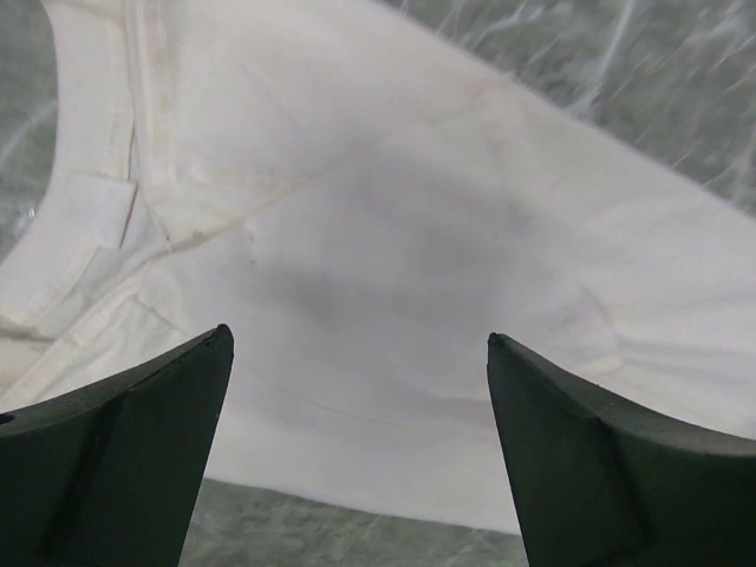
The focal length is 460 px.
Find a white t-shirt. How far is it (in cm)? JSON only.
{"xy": [360, 200], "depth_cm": 22.7}
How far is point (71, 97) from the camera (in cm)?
19.0
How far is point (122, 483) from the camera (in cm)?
8.7
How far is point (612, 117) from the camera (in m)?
0.24
